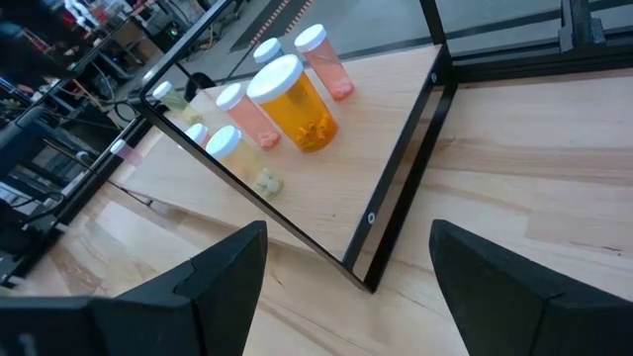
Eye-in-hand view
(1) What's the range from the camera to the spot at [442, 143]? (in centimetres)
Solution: 26.1 cm
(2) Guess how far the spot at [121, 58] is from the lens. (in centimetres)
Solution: 257.8 cm
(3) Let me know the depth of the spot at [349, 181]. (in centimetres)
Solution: 21.9 cm
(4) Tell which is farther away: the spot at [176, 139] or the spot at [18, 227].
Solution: the spot at [18, 227]
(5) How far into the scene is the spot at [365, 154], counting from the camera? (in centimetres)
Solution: 22.7 cm
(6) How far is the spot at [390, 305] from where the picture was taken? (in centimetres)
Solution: 20.5 cm
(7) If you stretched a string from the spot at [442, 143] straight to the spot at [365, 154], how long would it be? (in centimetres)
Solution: 7.7 cm
